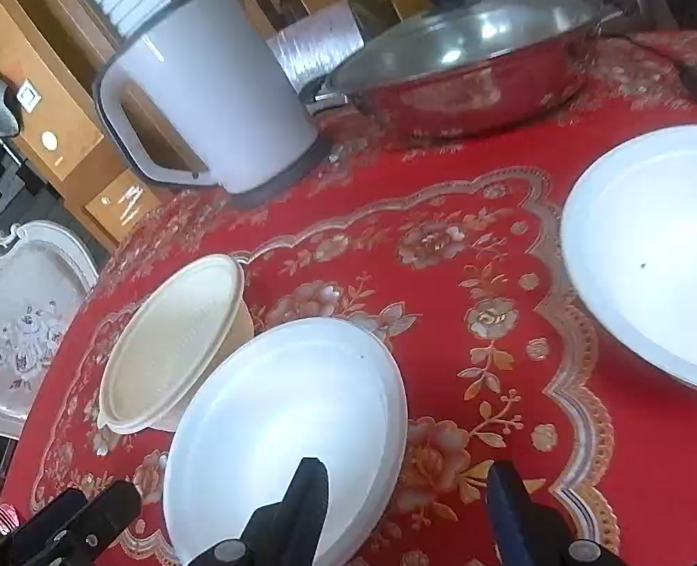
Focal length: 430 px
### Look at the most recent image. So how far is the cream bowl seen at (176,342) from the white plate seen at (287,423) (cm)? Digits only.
16.8

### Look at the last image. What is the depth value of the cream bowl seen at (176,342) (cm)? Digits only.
33.7

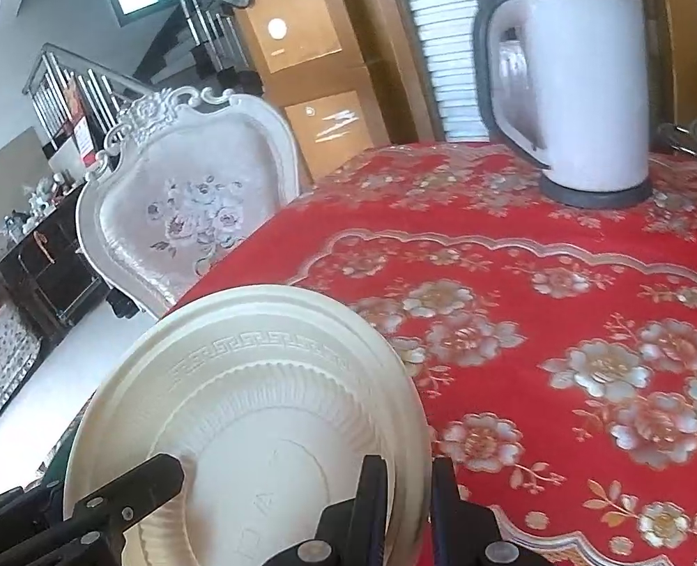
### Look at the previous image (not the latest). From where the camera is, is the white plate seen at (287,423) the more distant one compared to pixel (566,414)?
yes

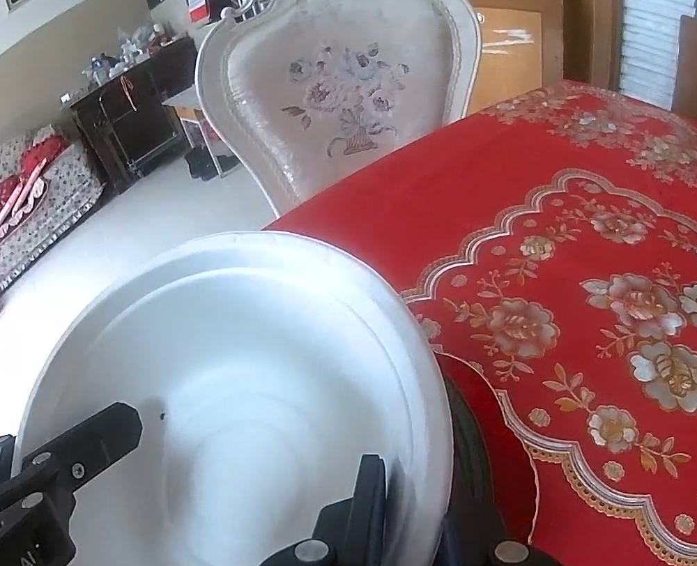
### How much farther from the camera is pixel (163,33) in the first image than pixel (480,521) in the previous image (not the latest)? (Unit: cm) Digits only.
25.5

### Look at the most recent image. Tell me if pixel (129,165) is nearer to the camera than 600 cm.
yes

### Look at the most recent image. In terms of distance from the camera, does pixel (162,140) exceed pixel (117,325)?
yes

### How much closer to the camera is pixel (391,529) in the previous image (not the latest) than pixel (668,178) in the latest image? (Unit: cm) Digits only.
25.0

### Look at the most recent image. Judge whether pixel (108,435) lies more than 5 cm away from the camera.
yes

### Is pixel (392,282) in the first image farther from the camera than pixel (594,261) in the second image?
no

